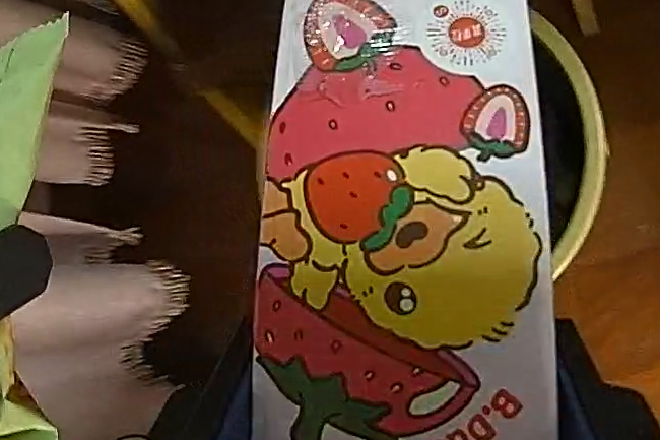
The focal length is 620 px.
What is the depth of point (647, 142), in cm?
56.4
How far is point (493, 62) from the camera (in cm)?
11.6
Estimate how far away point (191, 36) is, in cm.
57.0
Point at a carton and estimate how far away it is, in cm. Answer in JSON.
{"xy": [401, 258], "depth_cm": 10.4}
